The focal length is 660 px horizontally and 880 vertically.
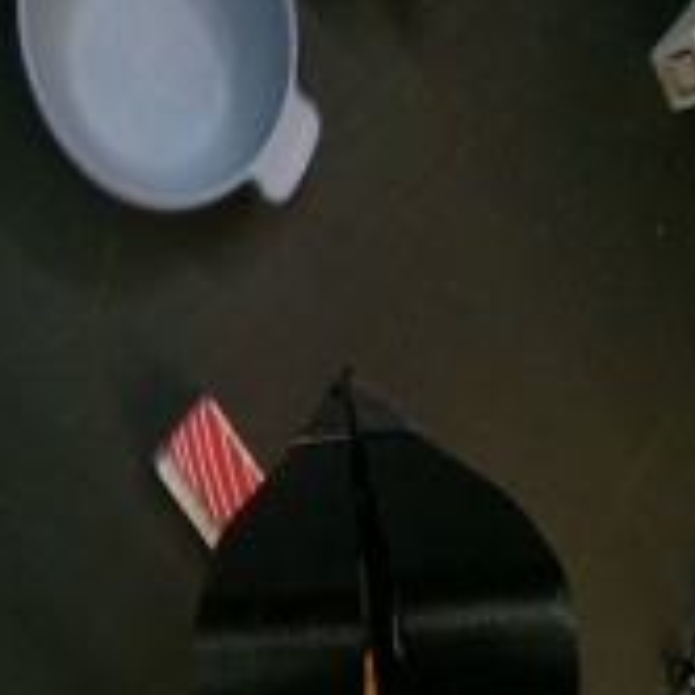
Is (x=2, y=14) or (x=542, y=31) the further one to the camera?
(x=542, y=31)

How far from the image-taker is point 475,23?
0.385 metres

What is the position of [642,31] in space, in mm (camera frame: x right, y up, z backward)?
(192, 155, -426)

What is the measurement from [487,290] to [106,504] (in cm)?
22.9

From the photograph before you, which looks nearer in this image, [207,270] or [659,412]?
[207,270]

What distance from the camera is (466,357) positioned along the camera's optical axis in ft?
1.268

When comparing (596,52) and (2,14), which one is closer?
(2,14)

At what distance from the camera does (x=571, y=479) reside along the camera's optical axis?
41.2cm

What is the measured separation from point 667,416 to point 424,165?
0.209m

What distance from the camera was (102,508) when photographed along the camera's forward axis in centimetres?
31.9

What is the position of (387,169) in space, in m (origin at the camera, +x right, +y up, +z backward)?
(0.022, 0.075, -0.368)

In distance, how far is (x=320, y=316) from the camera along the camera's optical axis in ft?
1.167

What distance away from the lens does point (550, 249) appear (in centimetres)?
40.6

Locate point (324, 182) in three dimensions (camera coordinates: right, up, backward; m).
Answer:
(-0.013, 0.068, -0.356)

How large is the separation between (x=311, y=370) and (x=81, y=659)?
15.6cm

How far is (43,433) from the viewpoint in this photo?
0.309 meters

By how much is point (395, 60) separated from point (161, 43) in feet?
0.427

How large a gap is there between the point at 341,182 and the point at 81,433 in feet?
0.545

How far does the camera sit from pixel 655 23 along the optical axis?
0.430 meters

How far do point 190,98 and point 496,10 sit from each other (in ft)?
0.622

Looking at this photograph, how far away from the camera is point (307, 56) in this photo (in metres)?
0.350
